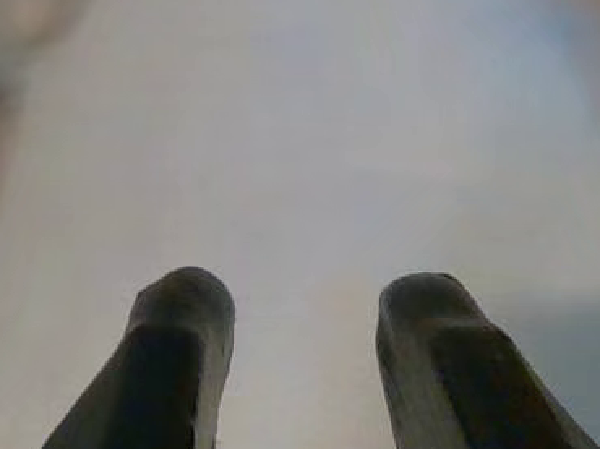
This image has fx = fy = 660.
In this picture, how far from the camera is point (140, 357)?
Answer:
Roughly 2.8 inches.
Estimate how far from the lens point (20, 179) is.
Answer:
Roughly 28.7 inches.
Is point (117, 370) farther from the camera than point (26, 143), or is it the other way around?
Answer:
Point (26, 143).
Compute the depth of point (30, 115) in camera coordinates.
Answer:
Roughly 32.4 inches.
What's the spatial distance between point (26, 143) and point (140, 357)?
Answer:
Roughly 30.6 inches.
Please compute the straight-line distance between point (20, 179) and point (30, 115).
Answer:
Roughly 5.2 inches.
